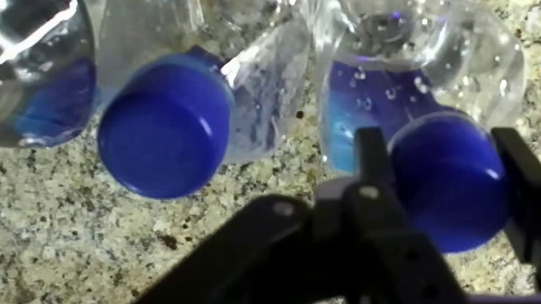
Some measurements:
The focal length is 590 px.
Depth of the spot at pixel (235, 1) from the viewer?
approx. 6.7 in

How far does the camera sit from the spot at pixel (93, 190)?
approx. 14.5 in

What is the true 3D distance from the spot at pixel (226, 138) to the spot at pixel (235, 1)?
approx. 1.8 in

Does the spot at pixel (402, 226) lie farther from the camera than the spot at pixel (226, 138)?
nope

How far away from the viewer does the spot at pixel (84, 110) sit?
approx. 7.8 in

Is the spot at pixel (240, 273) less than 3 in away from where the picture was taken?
nope

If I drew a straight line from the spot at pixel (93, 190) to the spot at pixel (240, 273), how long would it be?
approx. 11.2 in

